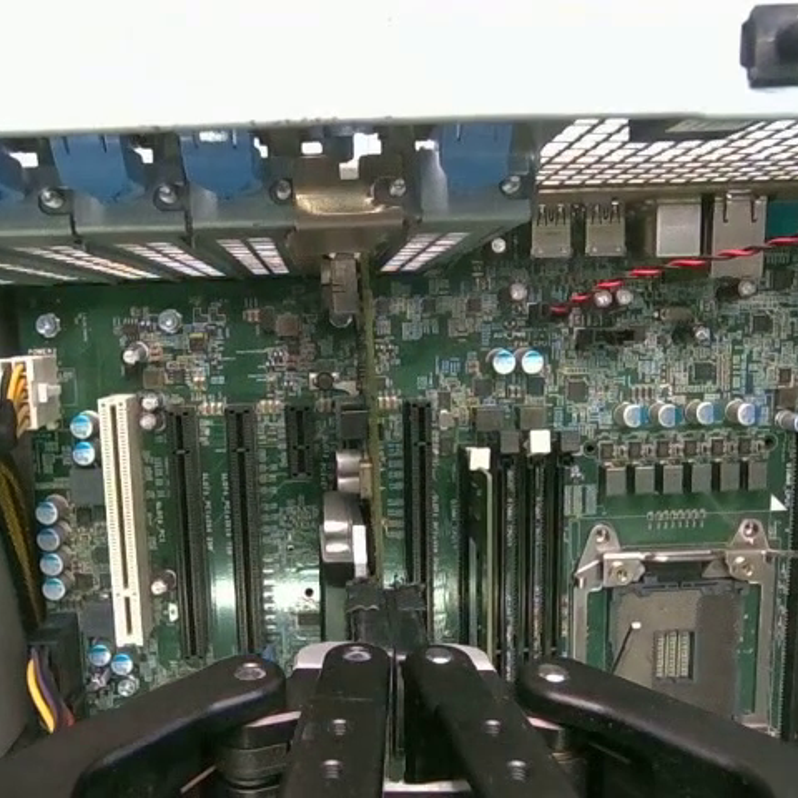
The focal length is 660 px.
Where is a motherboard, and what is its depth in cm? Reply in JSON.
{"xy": [562, 439], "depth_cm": 21.8}
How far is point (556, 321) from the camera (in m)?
0.229
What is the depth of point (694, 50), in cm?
7.6
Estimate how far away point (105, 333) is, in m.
0.225
